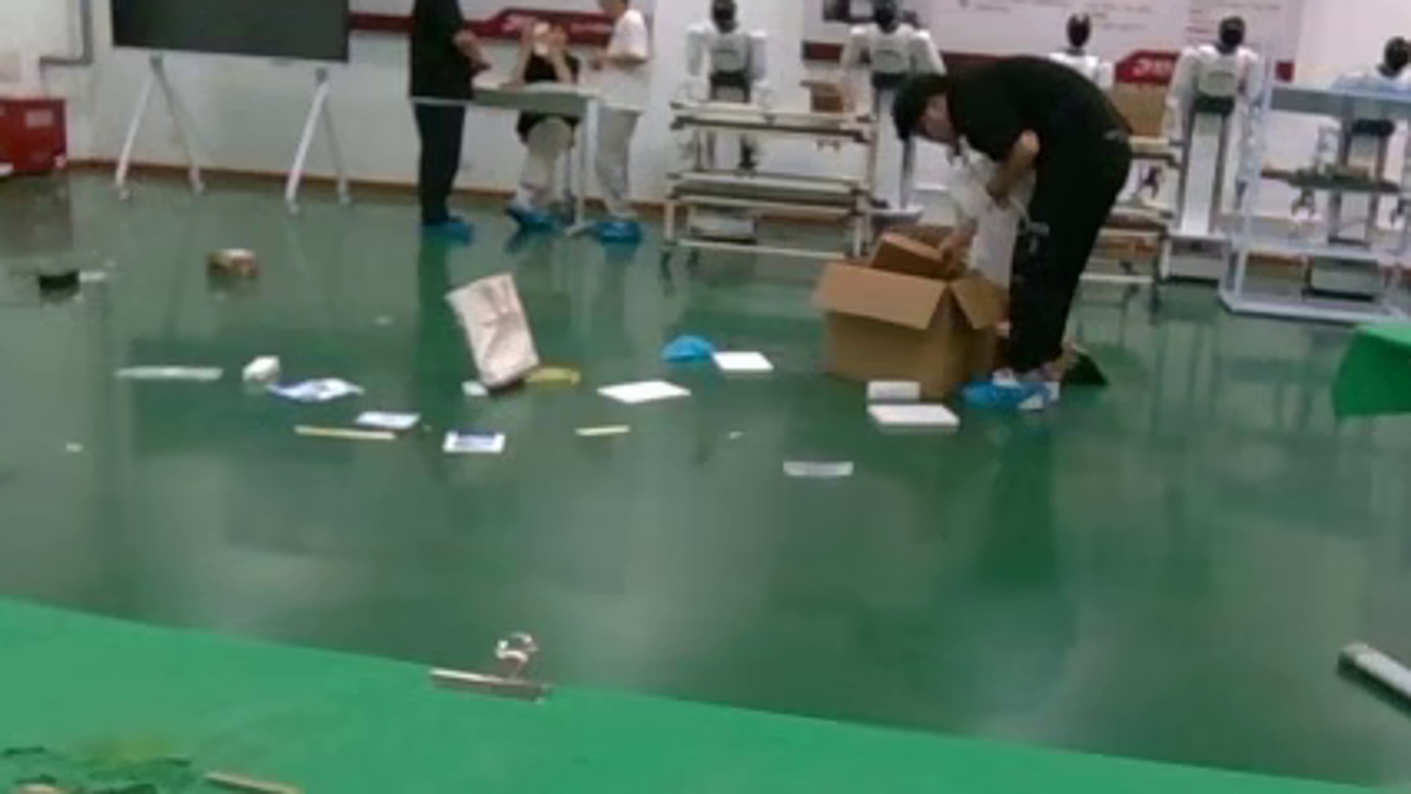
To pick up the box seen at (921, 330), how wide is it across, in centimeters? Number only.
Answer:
62.9
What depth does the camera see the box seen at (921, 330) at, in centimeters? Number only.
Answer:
436.2
